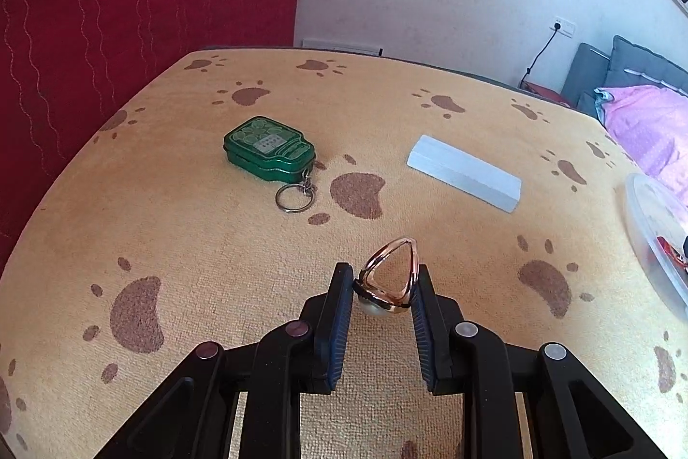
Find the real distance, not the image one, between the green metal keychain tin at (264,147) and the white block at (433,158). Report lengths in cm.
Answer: About 12.3 centimeters.
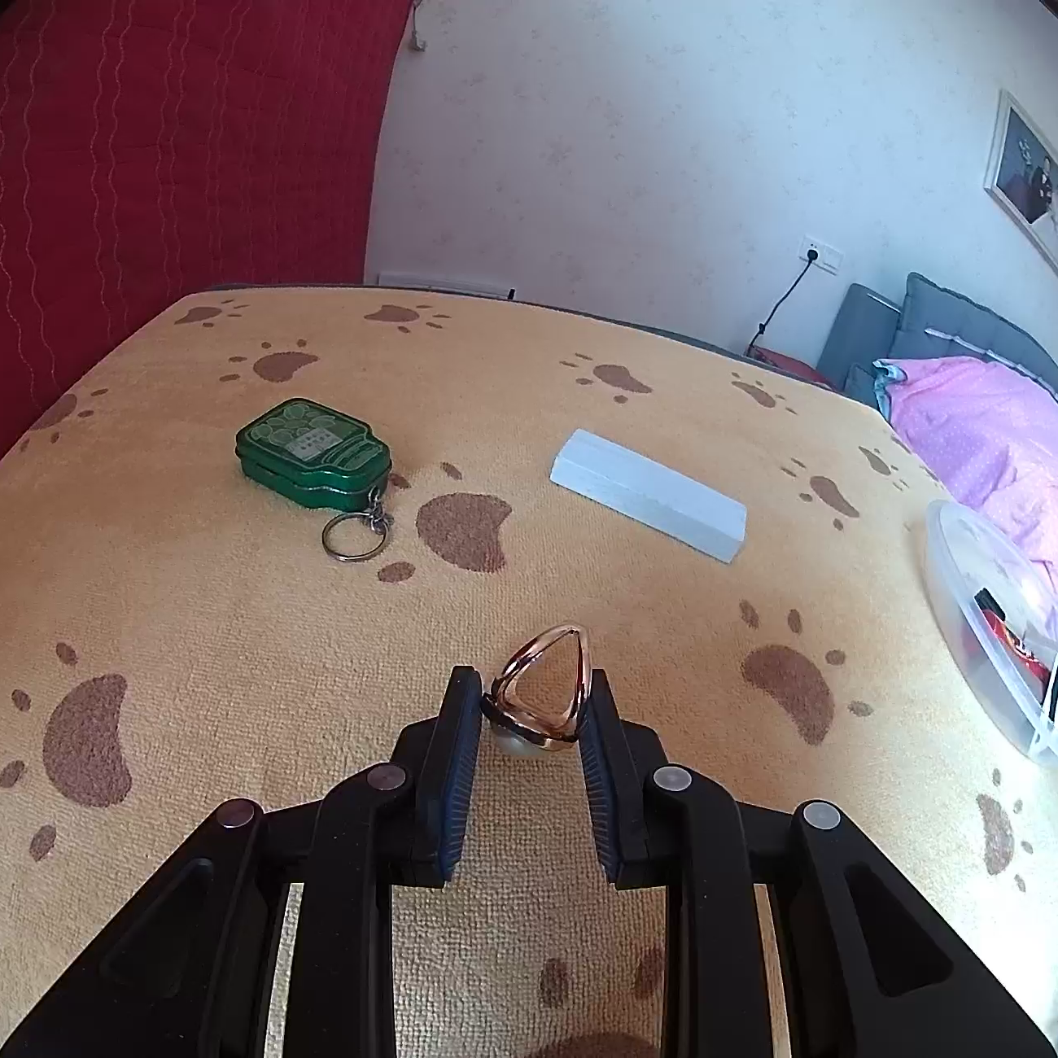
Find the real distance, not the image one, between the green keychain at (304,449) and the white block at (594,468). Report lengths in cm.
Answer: About 12.2 centimeters.
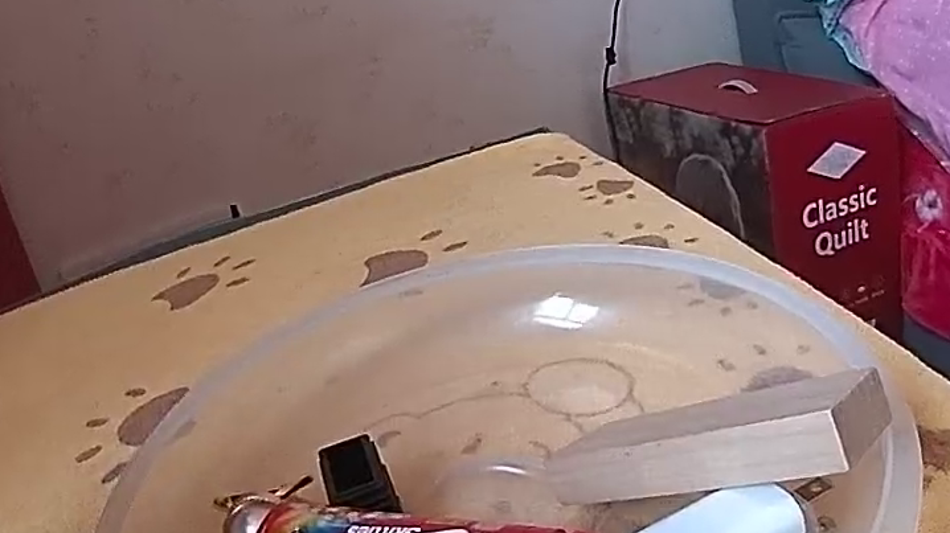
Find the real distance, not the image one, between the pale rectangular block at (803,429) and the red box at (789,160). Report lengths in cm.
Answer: About 109.2 centimeters.
